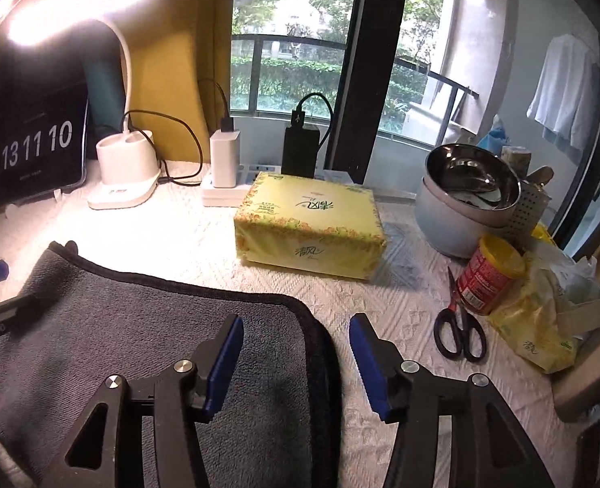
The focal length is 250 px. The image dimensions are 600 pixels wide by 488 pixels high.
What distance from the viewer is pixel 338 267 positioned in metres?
0.21

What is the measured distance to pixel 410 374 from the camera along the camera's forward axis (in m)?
0.07

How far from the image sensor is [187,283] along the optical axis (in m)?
0.19

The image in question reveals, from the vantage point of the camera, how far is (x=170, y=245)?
22.2 cm

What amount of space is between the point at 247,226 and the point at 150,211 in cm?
15.7

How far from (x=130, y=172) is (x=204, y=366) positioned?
310 mm

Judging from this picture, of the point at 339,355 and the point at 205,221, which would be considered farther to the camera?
the point at 205,221

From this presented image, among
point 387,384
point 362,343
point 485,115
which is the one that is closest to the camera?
point 387,384

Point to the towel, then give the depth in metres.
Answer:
(137, 324), 0.145 metres

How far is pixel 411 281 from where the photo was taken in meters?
0.23

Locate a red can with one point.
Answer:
[490,271]

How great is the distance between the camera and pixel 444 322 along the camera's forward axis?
19.0 centimetres

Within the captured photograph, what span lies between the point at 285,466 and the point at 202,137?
35.0cm

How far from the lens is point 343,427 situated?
12.1cm

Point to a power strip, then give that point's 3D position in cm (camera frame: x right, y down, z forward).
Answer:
(226, 196), at (-8.3, -5.5, 27.3)

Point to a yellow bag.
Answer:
(542, 319)

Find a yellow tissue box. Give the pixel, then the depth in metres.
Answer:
(311,227), 0.188 metres

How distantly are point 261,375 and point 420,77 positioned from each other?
243.2 cm

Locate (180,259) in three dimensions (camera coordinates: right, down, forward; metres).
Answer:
(-0.110, 0.013, 0.210)

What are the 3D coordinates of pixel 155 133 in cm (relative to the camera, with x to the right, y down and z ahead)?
(-19.8, -15.5, 28.0)

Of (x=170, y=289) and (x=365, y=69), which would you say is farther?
(x=365, y=69)

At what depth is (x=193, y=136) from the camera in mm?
278
